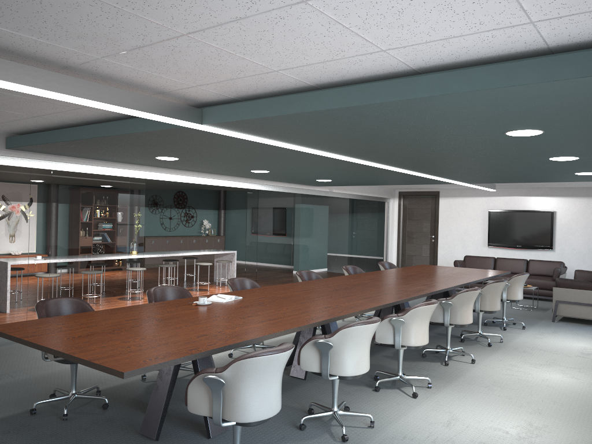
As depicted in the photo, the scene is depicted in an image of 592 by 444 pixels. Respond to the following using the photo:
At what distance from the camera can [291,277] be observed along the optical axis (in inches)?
371

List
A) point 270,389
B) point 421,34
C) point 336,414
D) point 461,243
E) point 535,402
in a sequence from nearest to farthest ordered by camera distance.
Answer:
point 421,34 → point 270,389 → point 336,414 → point 535,402 → point 461,243

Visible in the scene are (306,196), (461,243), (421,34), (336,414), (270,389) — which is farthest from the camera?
(461,243)

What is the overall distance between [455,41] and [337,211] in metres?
8.47

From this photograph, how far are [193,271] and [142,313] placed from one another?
375 inches

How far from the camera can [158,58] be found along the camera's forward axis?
259cm

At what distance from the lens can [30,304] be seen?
18.4 ft

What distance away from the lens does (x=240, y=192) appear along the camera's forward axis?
15.7 meters

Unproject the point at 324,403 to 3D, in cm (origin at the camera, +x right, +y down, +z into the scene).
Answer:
(22, 138, 390)

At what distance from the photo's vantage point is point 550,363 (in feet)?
17.1

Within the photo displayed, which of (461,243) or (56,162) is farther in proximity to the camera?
(461,243)

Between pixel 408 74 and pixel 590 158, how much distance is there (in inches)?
115

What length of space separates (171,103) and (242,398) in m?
1.90

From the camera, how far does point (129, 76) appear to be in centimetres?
293

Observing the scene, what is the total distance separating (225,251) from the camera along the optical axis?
10.5 m

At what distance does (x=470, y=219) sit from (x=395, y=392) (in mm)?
8133

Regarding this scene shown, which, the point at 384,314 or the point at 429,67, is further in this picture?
the point at 384,314

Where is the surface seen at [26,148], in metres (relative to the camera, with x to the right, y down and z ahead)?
(-2.72, -0.74, 5.17)

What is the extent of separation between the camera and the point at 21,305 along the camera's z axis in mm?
5524

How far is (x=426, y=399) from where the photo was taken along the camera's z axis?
407 cm

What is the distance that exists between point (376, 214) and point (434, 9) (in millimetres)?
10311

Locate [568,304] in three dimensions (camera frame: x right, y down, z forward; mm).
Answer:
(3947, 1193, 7424)

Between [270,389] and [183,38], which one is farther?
[270,389]
